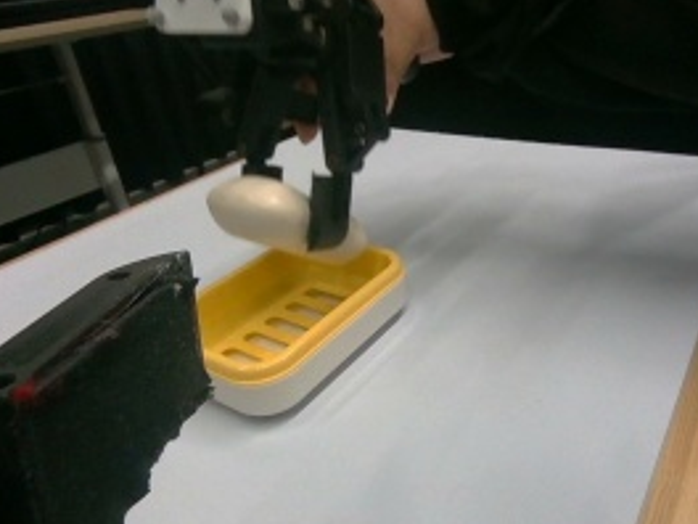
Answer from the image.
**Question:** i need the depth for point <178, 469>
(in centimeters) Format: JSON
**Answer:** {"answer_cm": 27.7}

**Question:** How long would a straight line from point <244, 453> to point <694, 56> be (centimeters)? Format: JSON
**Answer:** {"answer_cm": 30.1}

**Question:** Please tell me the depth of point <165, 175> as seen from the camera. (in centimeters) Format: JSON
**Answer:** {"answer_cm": 255.5}

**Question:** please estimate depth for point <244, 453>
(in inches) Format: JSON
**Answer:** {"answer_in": 11.0}

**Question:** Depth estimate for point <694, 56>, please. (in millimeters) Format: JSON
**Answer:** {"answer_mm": 277}

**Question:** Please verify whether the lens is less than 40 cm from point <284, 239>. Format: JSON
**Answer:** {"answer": true}

